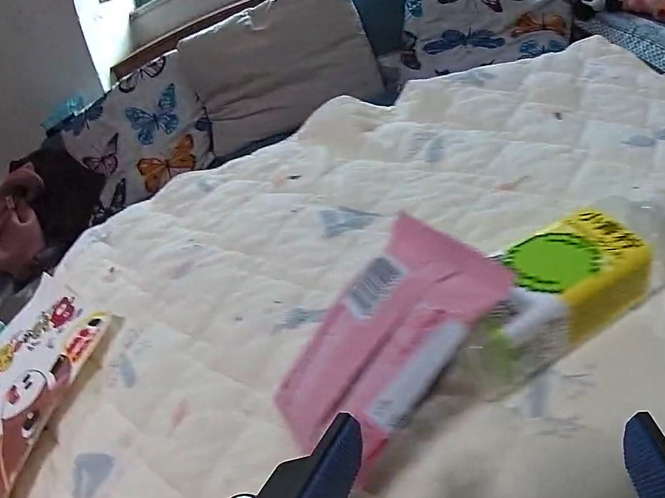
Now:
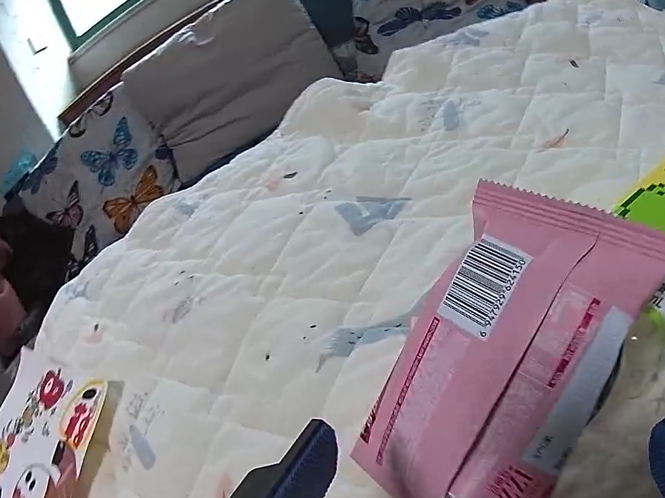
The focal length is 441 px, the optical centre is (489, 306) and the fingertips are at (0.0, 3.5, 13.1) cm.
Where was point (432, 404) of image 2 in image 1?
[324, 365]
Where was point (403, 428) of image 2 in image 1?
[306, 382]
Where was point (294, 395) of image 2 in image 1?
[249, 351]
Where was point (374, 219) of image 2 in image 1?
[345, 227]
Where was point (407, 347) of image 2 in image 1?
[322, 324]
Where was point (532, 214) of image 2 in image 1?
[424, 242]
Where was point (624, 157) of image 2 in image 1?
[565, 207]
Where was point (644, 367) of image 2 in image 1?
[495, 376]
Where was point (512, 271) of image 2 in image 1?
[393, 280]
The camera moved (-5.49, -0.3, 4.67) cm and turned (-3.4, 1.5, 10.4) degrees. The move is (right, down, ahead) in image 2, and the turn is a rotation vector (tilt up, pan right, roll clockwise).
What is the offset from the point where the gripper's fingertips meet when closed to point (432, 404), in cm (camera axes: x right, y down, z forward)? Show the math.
Match in image 1: (324, 365)
Lens distortion: too large to triangulate
Depth ≈ 13.8 cm
Right of the camera = (x − centre x) × depth / focal length = (432 − 489) × 13.8 / 441 = -1.8 cm
Down from the camera = (y − centre y) × depth / focal length = (404 − 306) × 13.8 / 441 = 3.1 cm
From the fingertips = (right, down, depth) − fingertips = (-1.8, 3.1, 13.8) − (0.0, 3.5, 13.1) = (-1.8, -0.4, 0.7) cm
Between the fingers? maybe
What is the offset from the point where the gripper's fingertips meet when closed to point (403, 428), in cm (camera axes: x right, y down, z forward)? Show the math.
Match in image 1: (306, 382)
Lens distortion: too large to triangulate
Depth ≈ 14.3 cm
Right of the camera ≈ -2.9 cm
Down from the camera ≈ 4.1 cm
From the fingertips = (right, down, depth) − fingertips = (-2.9, 4.1, 14.3) − (0.0, 3.5, 13.1) = (-2.9, 0.6, 1.2) cm
Between the fingers? maybe
